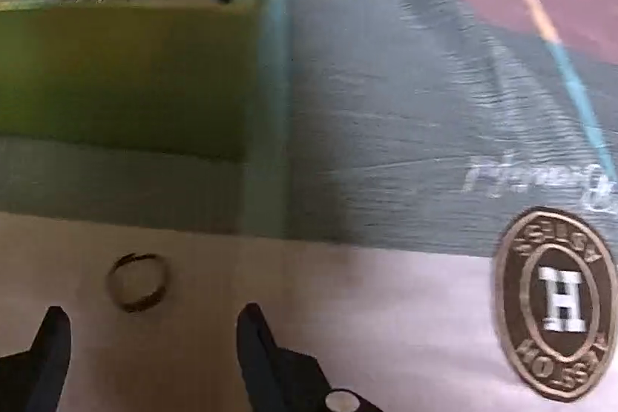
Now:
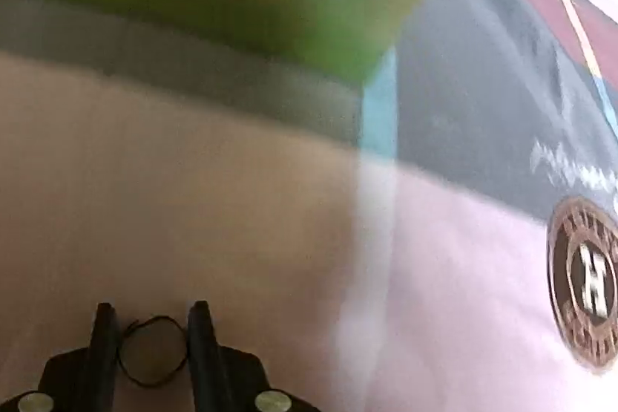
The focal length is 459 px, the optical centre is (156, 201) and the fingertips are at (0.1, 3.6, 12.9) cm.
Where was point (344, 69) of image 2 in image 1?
[217, 146]
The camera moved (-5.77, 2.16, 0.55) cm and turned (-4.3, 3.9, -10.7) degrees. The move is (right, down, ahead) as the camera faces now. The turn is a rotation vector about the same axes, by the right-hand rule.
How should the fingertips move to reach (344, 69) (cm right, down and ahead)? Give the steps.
Match in image 1: (217, 146)
Lens distortion: too large to triangulate
Estimated depth ≈ 16.0 cm
Right of the camera ≈ 7.2 cm
Down from the camera ≈ -5.1 cm
Offset = (right, down, depth) − fingertips = (7.2, -5.1, 16.0) − (0.1, 3.6, 12.9) = (7.1, -8.7, 3.1) cm
Would the fingertips close on that exact spot? no
